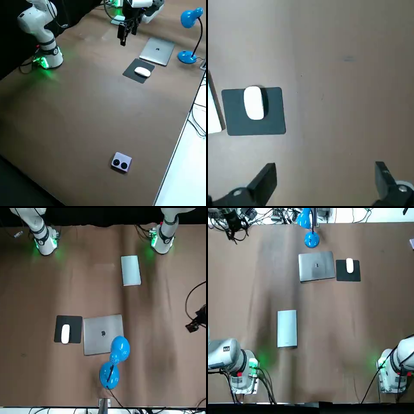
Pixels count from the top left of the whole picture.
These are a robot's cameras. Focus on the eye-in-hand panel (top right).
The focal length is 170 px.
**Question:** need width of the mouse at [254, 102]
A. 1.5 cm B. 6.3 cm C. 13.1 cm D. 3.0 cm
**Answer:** B

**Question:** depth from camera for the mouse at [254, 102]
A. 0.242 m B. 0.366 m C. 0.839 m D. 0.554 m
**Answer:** D

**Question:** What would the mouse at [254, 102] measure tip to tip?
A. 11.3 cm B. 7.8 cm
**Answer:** A

